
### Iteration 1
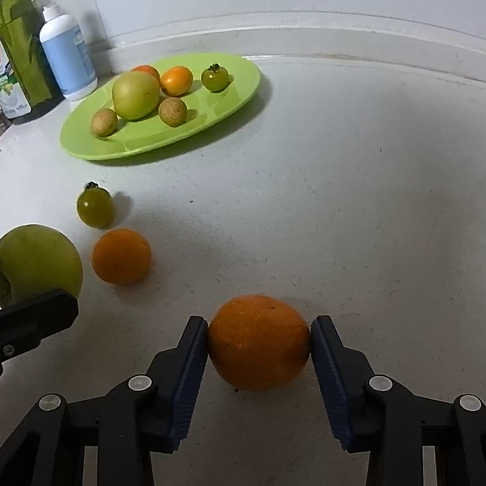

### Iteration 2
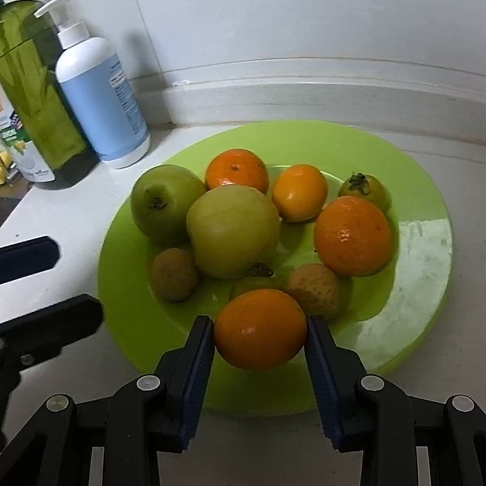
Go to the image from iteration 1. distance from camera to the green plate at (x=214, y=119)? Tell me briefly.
About 23 cm from the camera.
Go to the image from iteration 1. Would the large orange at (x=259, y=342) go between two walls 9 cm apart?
Yes
